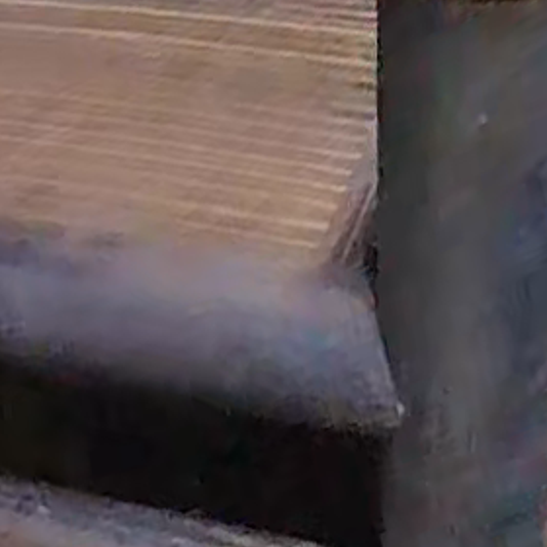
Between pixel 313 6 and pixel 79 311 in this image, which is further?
pixel 313 6

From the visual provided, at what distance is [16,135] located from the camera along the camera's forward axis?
1.829 ft

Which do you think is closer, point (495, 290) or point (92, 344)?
point (495, 290)

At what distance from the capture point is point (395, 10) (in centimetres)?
31.5

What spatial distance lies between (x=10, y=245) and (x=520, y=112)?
0.739 feet

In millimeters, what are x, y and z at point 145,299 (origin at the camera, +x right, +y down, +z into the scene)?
(-50, 10, 429)

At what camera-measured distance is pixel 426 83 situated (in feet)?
1.06

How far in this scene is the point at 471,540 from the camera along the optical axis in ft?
1.43

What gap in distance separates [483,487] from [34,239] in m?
0.21

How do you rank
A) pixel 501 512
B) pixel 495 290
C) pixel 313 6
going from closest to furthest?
pixel 495 290 → pixel 501 512 → pixel 313 6

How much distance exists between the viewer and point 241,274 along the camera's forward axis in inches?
16.90

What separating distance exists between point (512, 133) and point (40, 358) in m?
0.21

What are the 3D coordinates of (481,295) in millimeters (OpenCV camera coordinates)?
(68, 7, 358)

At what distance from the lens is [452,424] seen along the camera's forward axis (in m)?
0.40

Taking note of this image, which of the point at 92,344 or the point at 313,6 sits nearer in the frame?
the point at 92,344

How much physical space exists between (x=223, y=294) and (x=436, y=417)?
0.310 feet

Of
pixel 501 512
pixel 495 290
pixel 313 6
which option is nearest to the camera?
pixel 495 290

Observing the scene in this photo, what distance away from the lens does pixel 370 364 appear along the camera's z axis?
0.40 metres

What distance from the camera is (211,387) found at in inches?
16.61

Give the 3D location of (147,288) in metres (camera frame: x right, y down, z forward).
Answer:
(-0.049, 0.006, 0.429)

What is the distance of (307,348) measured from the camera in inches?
16.13

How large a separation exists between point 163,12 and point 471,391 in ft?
1.15

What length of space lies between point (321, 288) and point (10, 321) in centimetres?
12.4
